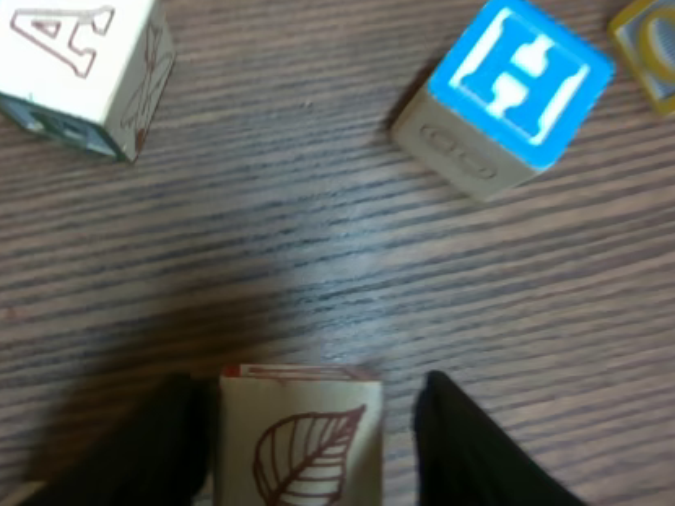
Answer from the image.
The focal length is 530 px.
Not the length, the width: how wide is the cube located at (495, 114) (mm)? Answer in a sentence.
I'd say 30 mm.
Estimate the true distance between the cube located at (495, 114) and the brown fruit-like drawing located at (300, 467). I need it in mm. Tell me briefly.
About 76 mm apart.
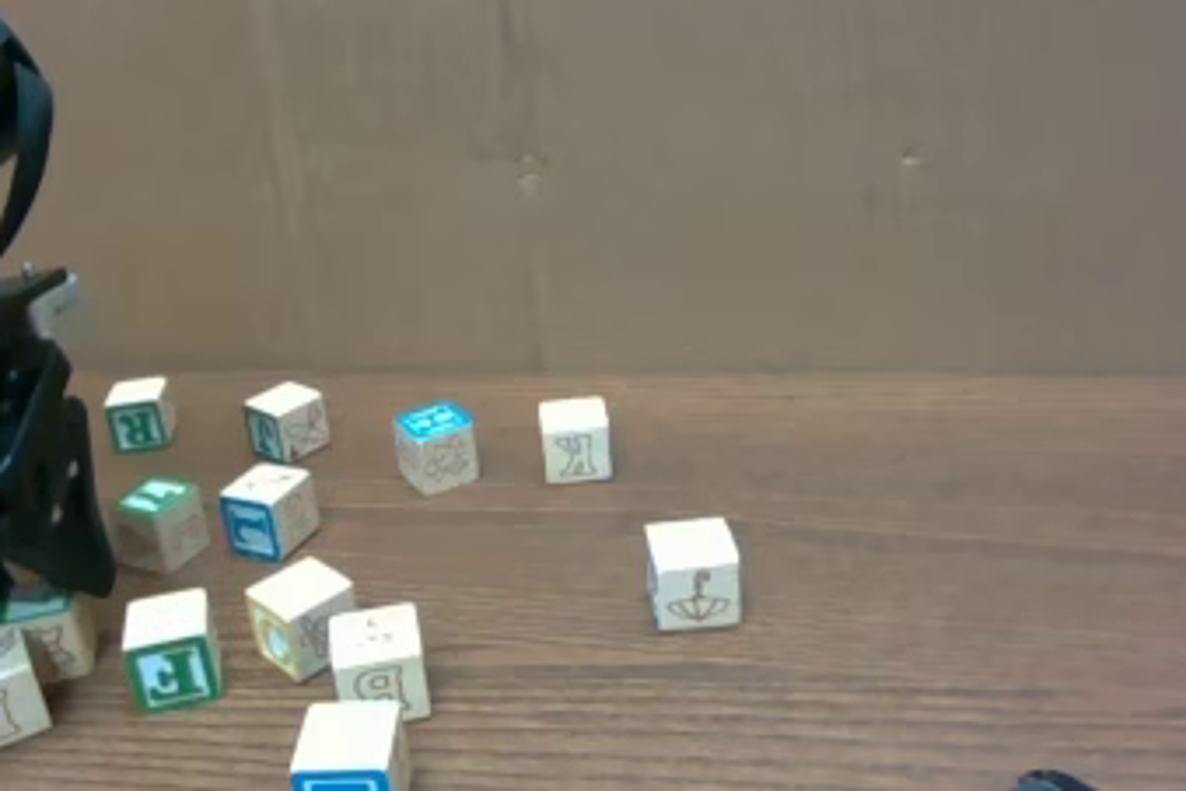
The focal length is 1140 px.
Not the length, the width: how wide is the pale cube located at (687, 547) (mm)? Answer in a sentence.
I'd say 32 mm.
